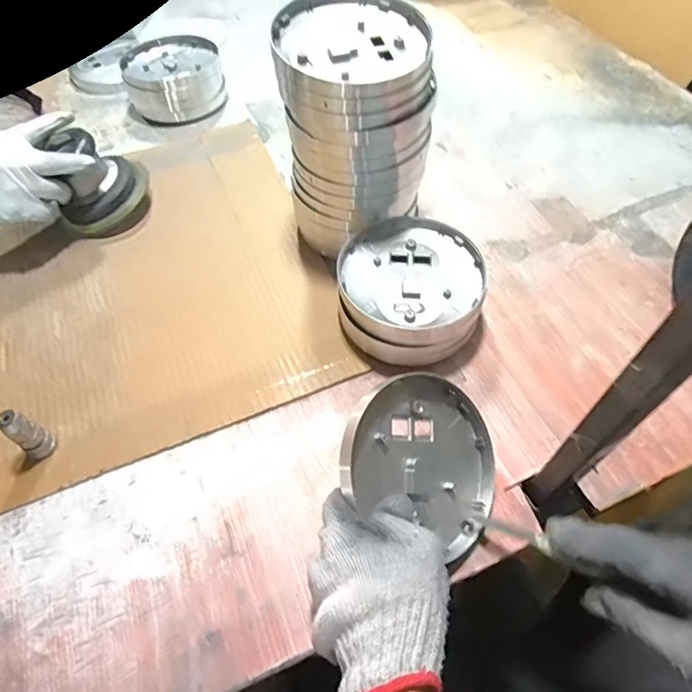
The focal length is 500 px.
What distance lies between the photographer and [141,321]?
0.510m

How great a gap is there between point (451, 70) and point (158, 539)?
29.66 inches

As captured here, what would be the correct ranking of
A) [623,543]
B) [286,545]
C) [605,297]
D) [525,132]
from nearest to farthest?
[623,543]
[286,545]
[605,297]
[525,132]

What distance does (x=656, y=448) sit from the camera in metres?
0.425

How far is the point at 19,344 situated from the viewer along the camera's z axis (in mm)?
499

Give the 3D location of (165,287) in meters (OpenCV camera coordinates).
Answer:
(-0.192, -0.062, 0.536)

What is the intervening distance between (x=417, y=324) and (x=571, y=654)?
444mm

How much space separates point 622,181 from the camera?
0.625m

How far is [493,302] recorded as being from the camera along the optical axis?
0.518 meters

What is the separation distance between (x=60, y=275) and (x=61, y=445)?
0.670ft

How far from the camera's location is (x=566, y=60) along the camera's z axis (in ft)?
2.523

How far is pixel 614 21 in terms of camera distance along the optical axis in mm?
835

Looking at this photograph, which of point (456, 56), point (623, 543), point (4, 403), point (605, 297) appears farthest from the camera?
point (456, 56)

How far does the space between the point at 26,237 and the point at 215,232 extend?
0.693 ft

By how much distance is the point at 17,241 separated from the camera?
571 millimetres

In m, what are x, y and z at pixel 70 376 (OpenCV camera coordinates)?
(-0.260, 0.029, 0.475)

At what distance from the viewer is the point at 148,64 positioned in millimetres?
704

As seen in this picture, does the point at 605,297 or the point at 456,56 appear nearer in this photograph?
the point at 605,297

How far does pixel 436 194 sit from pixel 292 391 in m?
0.313

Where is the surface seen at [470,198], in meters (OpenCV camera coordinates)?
(0.150, -0.178, 0.608)

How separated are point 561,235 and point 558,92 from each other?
0.294 meters

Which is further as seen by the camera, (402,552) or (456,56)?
(456,56)

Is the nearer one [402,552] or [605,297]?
[402,552]
